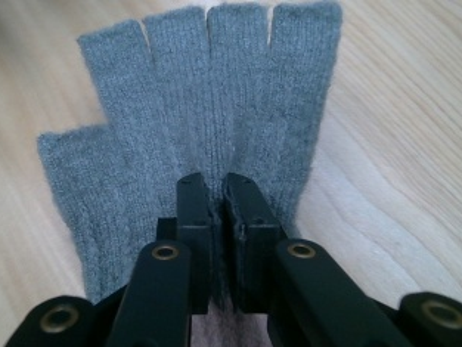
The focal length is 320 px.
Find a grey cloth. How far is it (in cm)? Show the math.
Pixel: (213, 93)
Edges: (48, 182), (327, 86)
Size in pixels = sqrt((327 - 48)^2 + (182 - 86)^2) = 295 px
Real size ≈ 9.7 cm
Depth = focal length * real size / size in pixels = 320 * 9.7 / 295 = 10.5 cm
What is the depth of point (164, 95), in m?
0.105
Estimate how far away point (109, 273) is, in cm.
9.8
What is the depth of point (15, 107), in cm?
16.5
